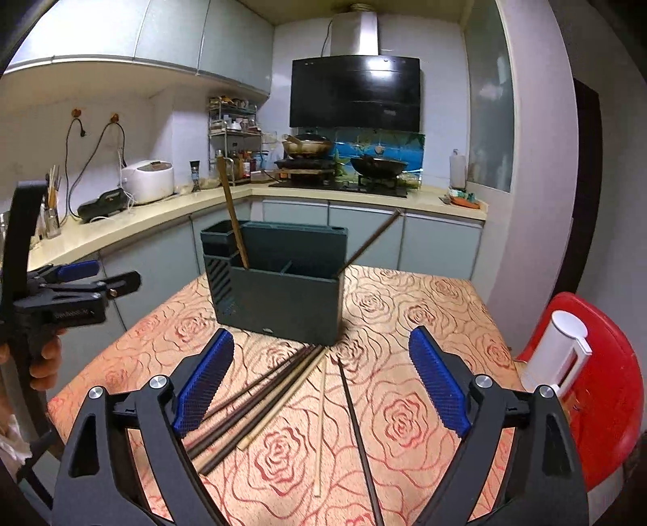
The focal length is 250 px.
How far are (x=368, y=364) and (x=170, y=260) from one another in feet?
2.715

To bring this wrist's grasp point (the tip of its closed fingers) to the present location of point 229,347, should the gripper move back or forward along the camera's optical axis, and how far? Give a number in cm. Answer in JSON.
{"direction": "back", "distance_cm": 2.2}

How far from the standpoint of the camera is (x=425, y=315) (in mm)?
430

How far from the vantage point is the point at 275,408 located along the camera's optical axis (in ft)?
0.822

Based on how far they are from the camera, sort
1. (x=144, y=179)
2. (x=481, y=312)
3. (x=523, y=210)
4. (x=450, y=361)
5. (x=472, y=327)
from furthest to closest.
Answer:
1. (x=144, y=179)
2. (x=523, y=210)
3. (x=481, y=312)
4. (x=472, y=327)
5. (x=450, y=361)

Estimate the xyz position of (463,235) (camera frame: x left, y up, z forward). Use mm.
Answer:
(-657, 140, 1013)

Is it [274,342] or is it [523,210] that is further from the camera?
[523,210]

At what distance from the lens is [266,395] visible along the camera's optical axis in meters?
0.269

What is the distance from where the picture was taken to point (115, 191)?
0.779m

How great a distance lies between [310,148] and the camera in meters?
1.273

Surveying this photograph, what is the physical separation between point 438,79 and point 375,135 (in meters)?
0.630

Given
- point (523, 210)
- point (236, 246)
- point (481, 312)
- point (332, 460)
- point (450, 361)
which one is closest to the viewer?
point (450, 361)

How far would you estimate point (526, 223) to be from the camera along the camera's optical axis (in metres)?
0.662

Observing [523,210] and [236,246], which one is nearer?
[236,246]

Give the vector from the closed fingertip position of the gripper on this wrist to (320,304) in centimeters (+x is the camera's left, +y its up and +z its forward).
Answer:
(0.2, -1.6, 20.1)

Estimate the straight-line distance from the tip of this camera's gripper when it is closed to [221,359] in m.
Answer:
0.055

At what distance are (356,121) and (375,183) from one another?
42.6 centimetres

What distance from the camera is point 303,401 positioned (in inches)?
10.52

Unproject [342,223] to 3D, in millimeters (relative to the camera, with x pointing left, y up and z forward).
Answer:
(-102, 202, 1184)

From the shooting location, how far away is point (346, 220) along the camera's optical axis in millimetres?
1171

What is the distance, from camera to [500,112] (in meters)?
0.708

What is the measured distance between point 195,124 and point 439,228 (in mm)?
1464

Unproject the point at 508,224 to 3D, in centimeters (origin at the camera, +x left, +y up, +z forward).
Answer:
(-67.4, 14.9, 70.3)

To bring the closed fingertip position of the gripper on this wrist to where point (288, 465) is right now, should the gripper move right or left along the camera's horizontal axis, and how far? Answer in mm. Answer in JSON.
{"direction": "left", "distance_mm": 33}

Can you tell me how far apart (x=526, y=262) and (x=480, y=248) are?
282mm

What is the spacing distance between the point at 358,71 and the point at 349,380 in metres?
1.639

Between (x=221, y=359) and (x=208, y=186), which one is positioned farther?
(x=208, y=186)
